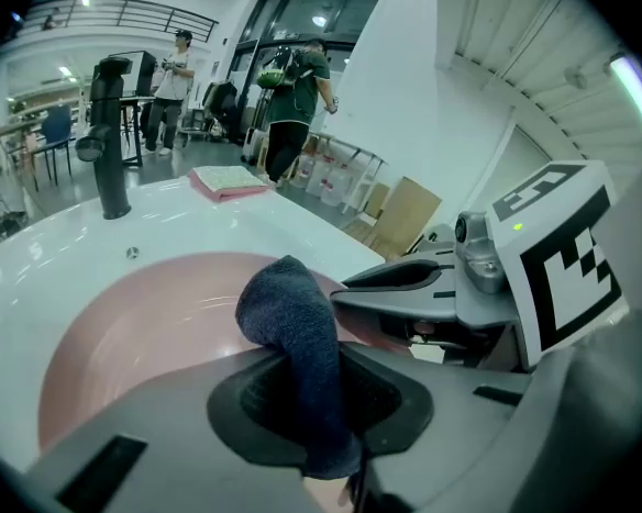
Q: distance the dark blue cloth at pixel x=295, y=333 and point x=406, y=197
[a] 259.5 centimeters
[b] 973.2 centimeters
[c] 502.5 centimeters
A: [a] 259.5 centimeters
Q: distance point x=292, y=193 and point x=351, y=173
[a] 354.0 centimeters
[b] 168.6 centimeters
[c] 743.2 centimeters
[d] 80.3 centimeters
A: [d] 80.3 centimeters
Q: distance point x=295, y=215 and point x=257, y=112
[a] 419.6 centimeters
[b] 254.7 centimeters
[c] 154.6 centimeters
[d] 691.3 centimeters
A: [a] 419.6 centimeters
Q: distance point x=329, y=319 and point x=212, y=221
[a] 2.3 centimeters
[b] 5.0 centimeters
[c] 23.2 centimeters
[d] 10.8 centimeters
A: [c] 23.2 centimeters
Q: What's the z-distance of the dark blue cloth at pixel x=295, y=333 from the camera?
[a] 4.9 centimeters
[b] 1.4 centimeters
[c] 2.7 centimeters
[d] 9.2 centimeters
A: [d] 9.2 centimeters
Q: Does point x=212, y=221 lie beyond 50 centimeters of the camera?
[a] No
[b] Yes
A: [a] No
